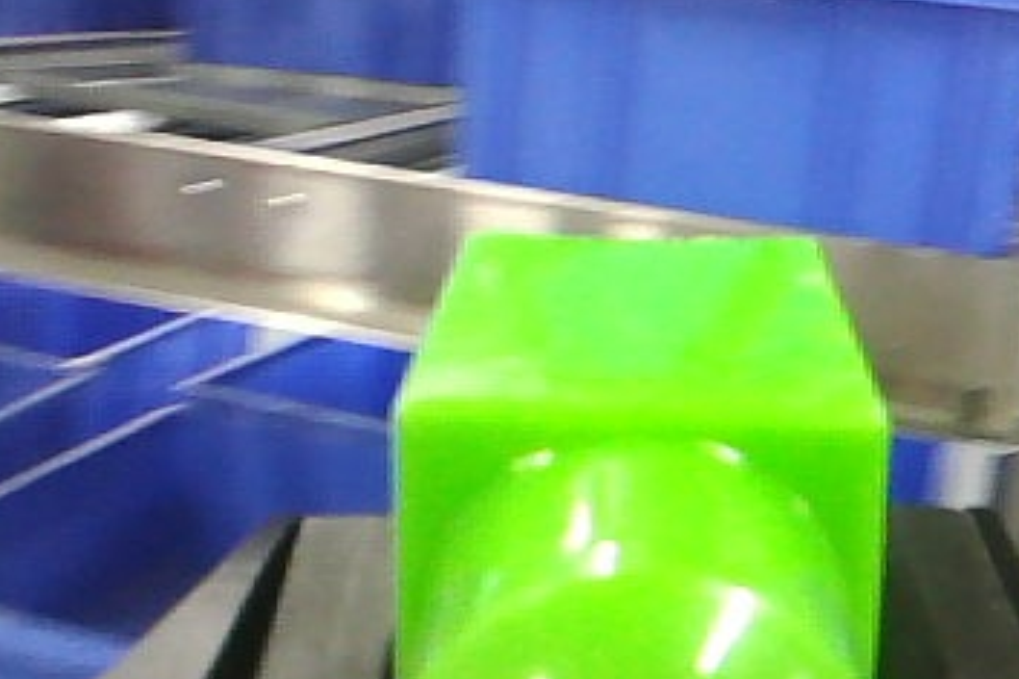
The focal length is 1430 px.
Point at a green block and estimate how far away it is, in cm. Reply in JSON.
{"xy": [639, 527], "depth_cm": 8.6}
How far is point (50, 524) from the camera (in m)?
1.452
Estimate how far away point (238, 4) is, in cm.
148.2
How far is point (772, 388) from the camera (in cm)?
9.6
